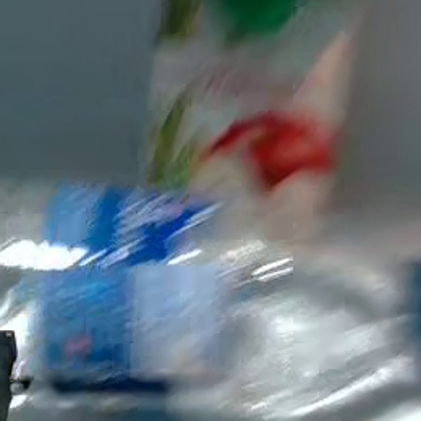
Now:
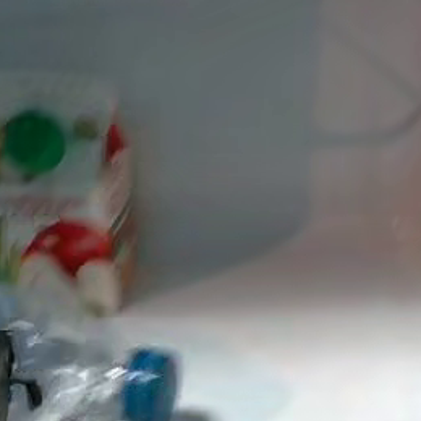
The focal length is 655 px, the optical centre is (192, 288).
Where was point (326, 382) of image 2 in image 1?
out of view
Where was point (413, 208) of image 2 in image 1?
out of view
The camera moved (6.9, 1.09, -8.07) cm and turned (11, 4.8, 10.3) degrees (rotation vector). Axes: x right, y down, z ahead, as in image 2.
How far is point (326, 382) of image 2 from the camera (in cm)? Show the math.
Same point in image 1: out of view, so can't triangulate
Estimated depth ~ 26.5 cm
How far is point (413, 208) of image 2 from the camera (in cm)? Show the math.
Same point in image 1: out of view, so can't triangulate
Estimated depth ~ 35.3 cm
